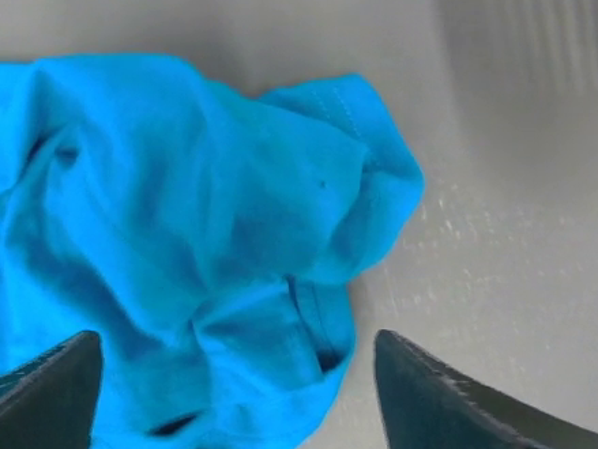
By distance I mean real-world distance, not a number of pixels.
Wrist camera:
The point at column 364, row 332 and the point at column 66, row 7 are 7.0 inches apart.
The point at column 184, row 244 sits 7.3 inches from the camera.
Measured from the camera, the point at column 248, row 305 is 7.9 inches away.
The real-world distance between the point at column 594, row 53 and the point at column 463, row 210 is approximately 2.8 inches.
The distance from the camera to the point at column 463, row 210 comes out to 8.4 inches.
